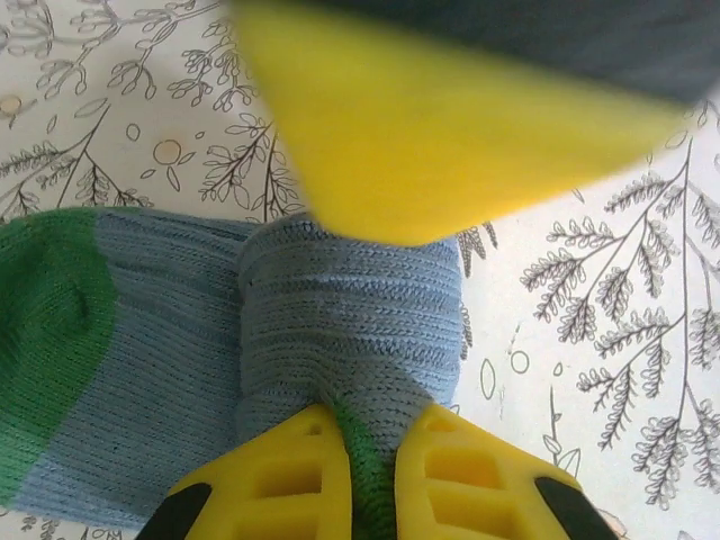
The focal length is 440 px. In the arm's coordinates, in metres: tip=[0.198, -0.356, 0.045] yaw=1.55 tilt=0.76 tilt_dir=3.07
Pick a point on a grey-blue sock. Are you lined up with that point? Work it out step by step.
Grey-blue sock: pixel (338, 326)
Going straight down, the gripper lands at: (366, 425)
Gap right in the image ≈ -0.007 m
Gap up in the image ≈ 0.019 m
Image right, in the arm's axes = (cos(yaw), sin(yaw)) = (cos(1.55), sin(1.55)) = (0.021, 1.000)
Image up, in the arm's axes = (-sin(yaw), cos(yaw)) = (-1.000, 0.021)
Move = gap right * image right + gap up * image up = -0.007 * (0.021, 1.000) + 0.019 * (-1.000, 0.021) = (-0.019, -0.007) m
Goal = tip + move = (0.198, -0.356) + (-0.019, -0.007) = (0.179, -0.363) m
Length of the move = sqrt((-0.019)^2 + (-0.007)^2) = 0.02025 m
Lined up (within 0.02 m)? 0.02025 >= 0.02, so no
